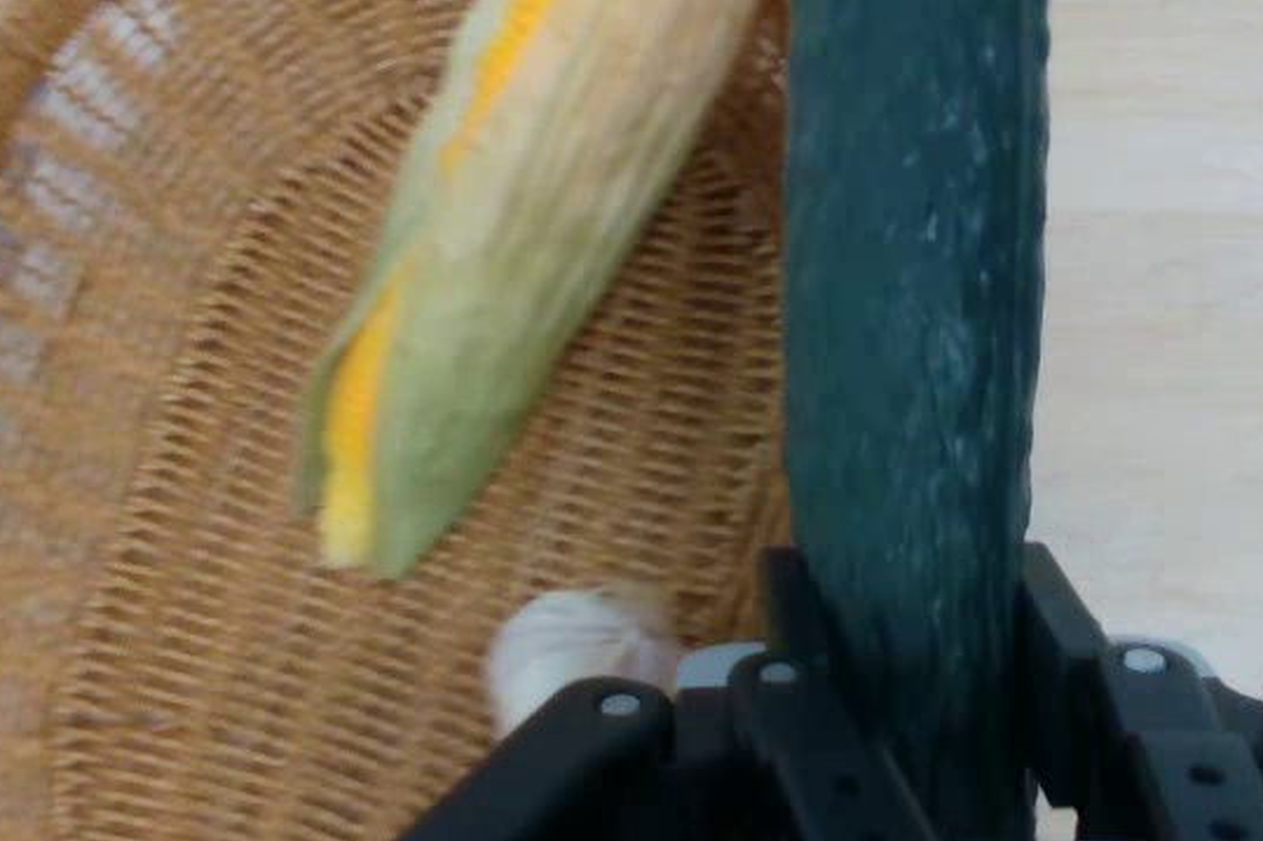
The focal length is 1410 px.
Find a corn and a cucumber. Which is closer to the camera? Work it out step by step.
Corn: pixel (601, 36), depth ≈ 29.8 cm
Cucumber: pixel (919, 1), depth ≈ 15.4 cm
Compare the depths: 15.4 < 29.8
Closer to the camera: cucumber
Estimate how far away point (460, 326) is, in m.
0.316
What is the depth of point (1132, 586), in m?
0.320
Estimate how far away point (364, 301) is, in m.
0.326
